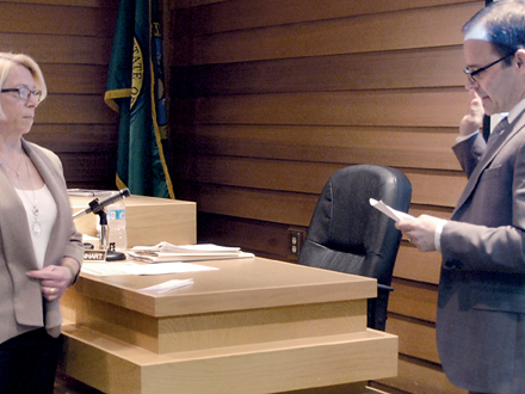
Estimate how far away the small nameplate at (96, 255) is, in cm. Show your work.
Opposite edges: (83, 255), (106, 255)
Physical size parallel to the image plane ≈ 7.3 cm
Apparent size = 106 - 83 = 23 px
Focal length ≈ 770 px
Depth = focal length · physical size / apparent size = 770 · 7.3 / 23 = 244.4 cm
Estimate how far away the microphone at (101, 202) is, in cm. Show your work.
Opposite edges: (73, 217), (129, 191)
Physical size parallel to the image plane ≈ 20.1 cm
Apparent size = √((129 - 73)² + (217 - 191)²) = 62 px
Depth = focal length · physical size / apparent size = 770 · 20.1 / 62 = 249.6 cm
